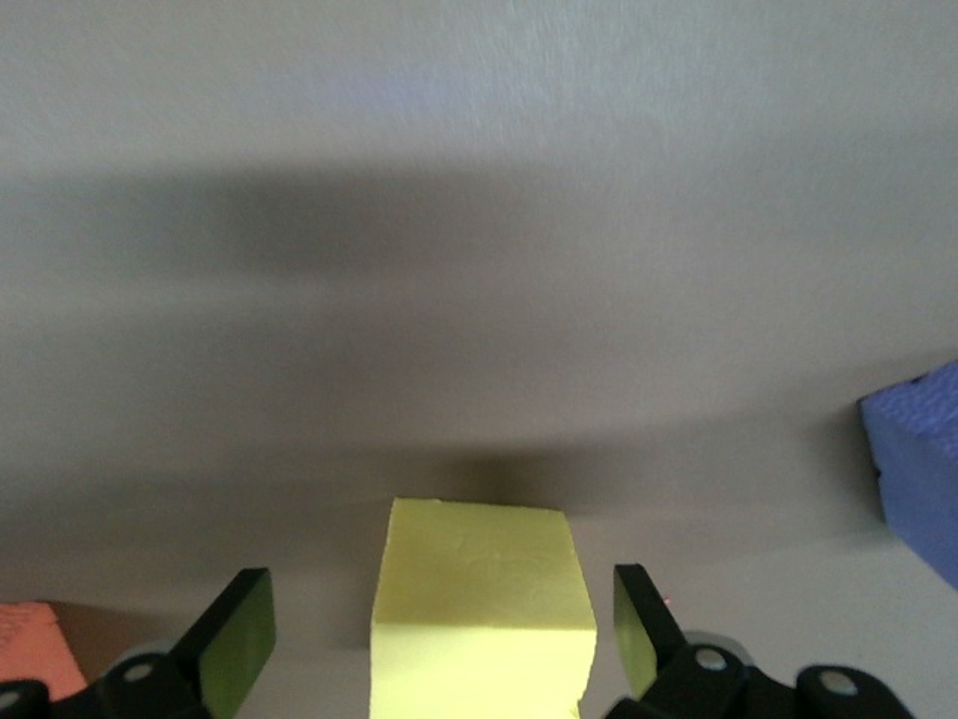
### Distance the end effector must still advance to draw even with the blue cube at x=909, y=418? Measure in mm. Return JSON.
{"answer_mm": 21}

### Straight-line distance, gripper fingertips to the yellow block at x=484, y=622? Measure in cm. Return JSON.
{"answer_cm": 1.7}

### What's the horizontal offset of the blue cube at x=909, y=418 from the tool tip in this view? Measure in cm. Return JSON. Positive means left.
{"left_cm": -14.6}

